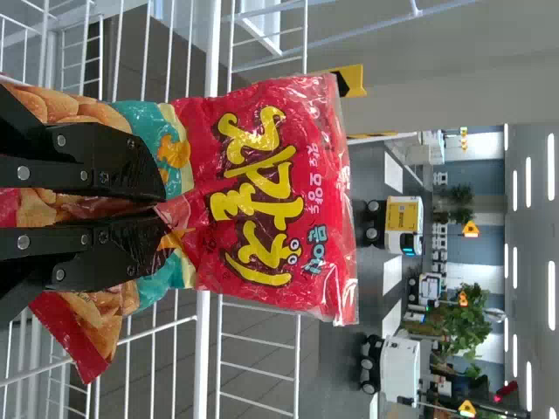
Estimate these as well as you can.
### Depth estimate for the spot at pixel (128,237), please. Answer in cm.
15

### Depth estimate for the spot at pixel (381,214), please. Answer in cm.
451

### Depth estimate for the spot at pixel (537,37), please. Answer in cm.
105

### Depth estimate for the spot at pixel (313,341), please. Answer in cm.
103

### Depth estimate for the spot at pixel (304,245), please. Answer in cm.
20

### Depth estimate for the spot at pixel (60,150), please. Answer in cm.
12

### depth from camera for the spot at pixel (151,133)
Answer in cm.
19

